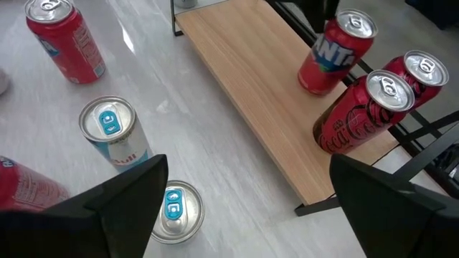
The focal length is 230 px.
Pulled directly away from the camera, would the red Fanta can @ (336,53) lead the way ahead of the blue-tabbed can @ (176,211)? Yes
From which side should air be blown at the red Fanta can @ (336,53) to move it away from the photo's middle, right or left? Left
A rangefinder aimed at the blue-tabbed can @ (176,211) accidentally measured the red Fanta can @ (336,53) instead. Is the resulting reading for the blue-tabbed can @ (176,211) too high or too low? Too high
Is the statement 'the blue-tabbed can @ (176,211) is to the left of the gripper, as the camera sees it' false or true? True
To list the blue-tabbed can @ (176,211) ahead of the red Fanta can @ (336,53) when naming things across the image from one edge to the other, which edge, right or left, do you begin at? Left
